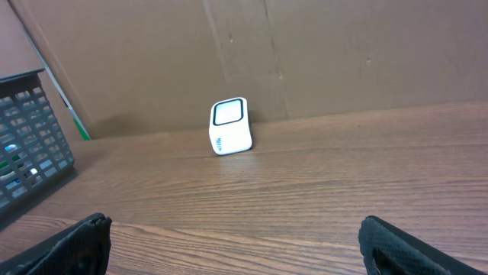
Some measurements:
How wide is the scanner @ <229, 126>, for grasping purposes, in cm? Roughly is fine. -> It's about 9 centimetres across.
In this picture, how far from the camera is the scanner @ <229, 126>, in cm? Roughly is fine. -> It's about 53 centimetres away.
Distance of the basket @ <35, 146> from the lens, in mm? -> Approximately 573 millimetres.
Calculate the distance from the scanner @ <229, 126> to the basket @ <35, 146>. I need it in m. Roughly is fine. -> ~0.46 metres
